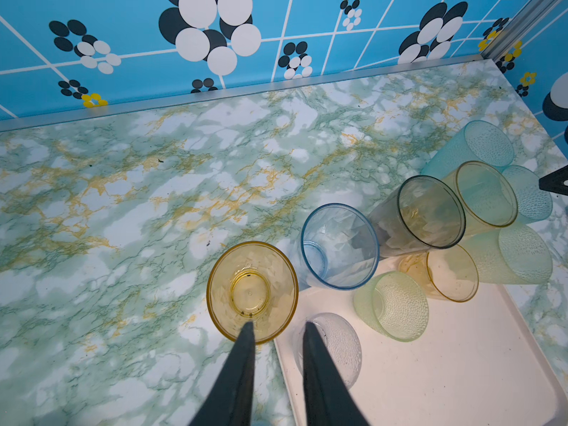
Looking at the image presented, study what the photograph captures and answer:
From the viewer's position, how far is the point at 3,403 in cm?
27.4

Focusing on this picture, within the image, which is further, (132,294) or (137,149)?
(137,149)

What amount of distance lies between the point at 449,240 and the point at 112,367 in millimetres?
425

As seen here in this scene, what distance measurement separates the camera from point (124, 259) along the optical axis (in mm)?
336

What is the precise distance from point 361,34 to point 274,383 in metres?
0.60

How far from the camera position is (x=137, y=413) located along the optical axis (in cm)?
29.1

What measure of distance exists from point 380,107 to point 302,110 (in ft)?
0.56

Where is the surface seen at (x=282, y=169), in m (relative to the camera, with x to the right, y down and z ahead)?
(-0.003, -0.074, 0.420)

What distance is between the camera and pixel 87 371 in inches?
11.58

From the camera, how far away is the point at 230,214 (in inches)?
14.97

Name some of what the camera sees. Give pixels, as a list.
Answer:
- tall amber glass (252, 291)
- short clear glass (338, 346)

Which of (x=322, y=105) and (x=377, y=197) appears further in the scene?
(x=322, y=105)

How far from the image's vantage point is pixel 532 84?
59.7cm

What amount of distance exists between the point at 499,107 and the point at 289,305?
67.5 cm

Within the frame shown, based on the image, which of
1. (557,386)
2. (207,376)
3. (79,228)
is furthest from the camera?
(557,386)

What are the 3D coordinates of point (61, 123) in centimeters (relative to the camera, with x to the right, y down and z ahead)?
(-37.0, -13.9, 37.7)

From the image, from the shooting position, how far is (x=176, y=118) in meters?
0.42

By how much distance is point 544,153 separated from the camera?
1.757ft
